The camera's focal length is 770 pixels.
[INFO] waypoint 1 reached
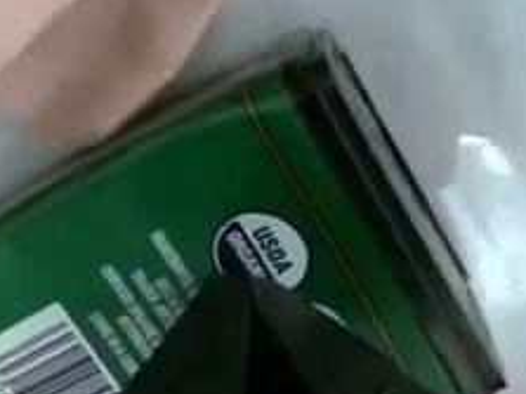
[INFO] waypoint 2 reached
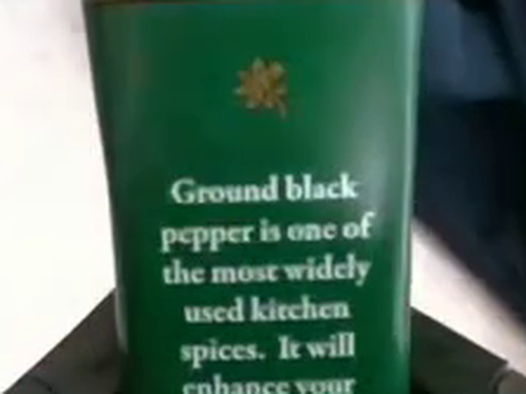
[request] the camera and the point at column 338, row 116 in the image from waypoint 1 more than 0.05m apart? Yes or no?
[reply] Yes
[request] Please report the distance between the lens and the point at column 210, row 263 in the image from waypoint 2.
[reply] 0.065m
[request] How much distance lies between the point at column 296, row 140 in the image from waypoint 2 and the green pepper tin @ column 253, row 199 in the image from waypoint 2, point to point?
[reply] 0.006m
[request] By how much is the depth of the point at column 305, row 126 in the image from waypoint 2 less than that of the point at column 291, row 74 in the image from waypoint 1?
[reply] 0.046m
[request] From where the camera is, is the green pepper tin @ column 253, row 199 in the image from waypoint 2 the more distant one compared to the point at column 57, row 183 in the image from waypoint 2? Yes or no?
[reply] No
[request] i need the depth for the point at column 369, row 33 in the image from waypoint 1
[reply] 0.125m
